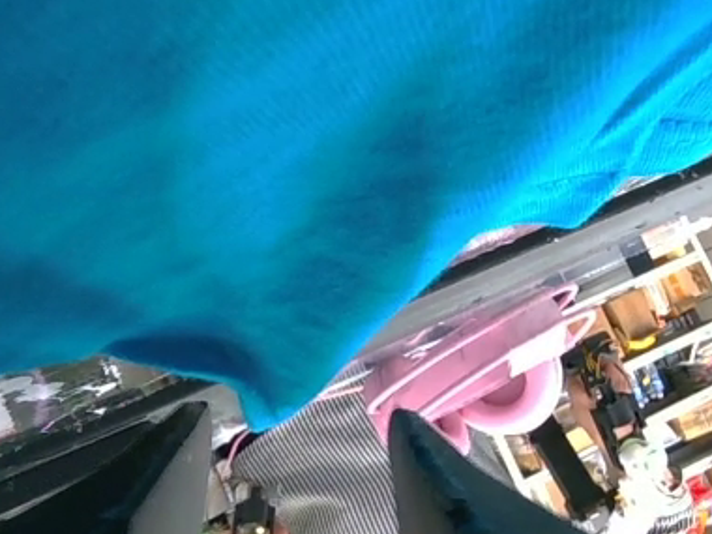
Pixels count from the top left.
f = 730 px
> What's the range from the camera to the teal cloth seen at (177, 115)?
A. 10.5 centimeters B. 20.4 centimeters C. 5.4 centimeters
C
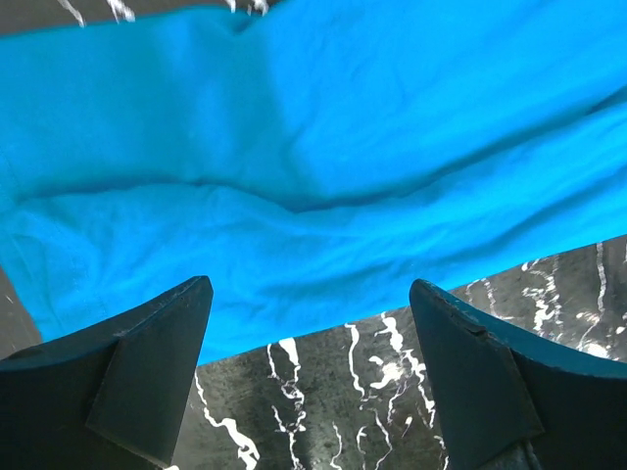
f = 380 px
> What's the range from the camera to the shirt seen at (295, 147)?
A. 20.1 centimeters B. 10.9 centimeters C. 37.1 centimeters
A
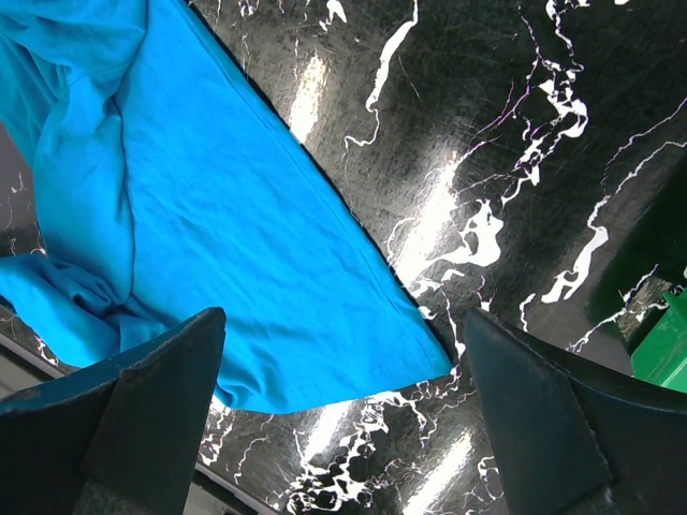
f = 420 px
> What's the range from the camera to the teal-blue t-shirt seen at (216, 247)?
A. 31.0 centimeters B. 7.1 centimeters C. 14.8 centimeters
A
